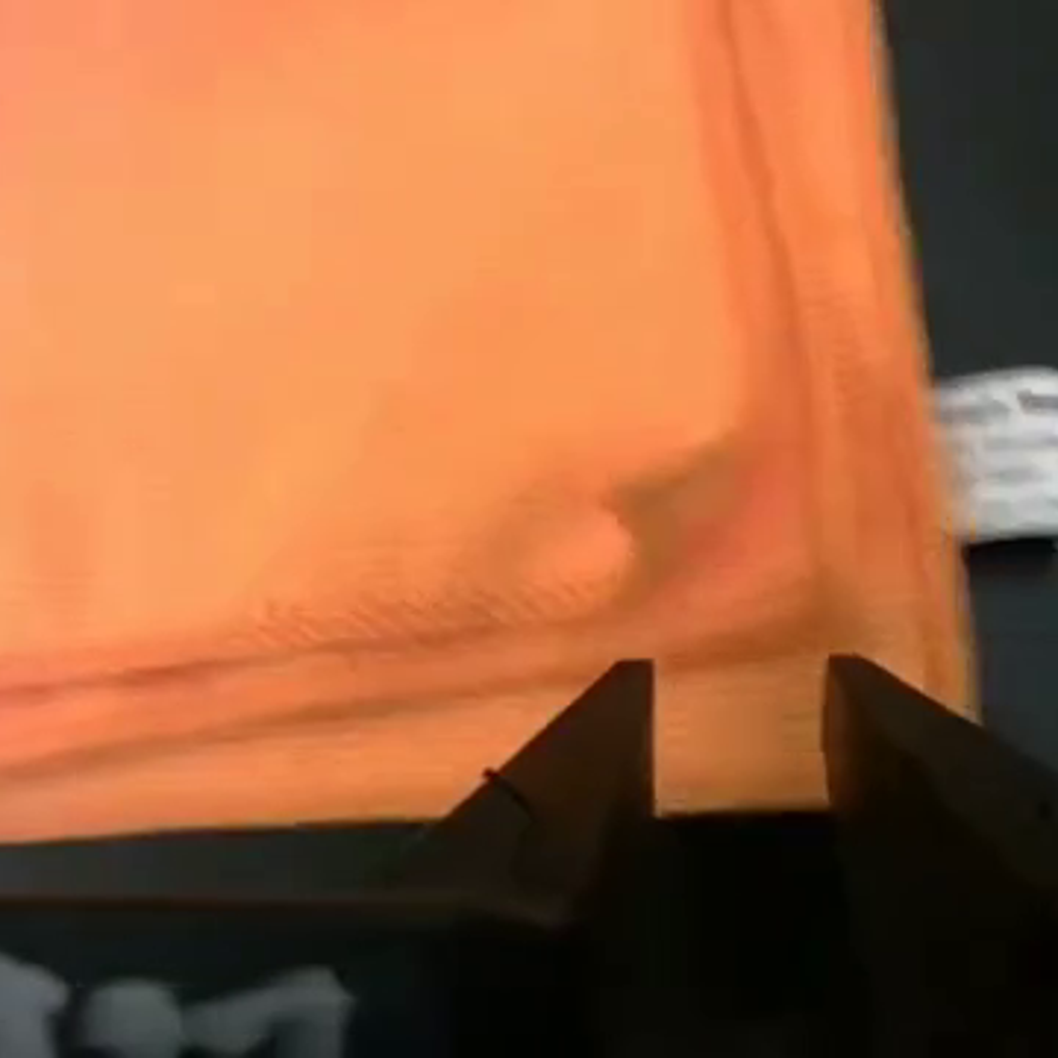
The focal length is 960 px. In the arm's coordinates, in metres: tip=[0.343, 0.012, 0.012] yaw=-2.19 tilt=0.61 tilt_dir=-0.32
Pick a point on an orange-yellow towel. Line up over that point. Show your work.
Orange-yellow towel: at (310, 342)
Where the gripper would land: (752, 701)
Offset right in the image ≈ -0.066 m
Offset up in the image ≈ 0.055 m
Image right, in the arm's axes = (cos(yaw), sin(yaw)) = (cos(-2.19), sin(-2.19)) = (-0.580, -0.814)
Image up, in the arm's axes = (-sin(yaw), cos(yaw)) = (0.814, -0.580)
Move = offset right * image right + offset up * image up = -0.066 * (-0.580, -0.814) + 0.055 * (0.814, -0.580) = (0.083, 0.022) m
Target = tip + move = (0.343, 0.012) + (0.083, 0.022) = (0.426, 0.034) m
Distance to move = sqrt(0.083^2 + 0.022^2) = 0.086 m
Lined up to begin with (within 0.02 m)? 0.086 >= 0.02, so no
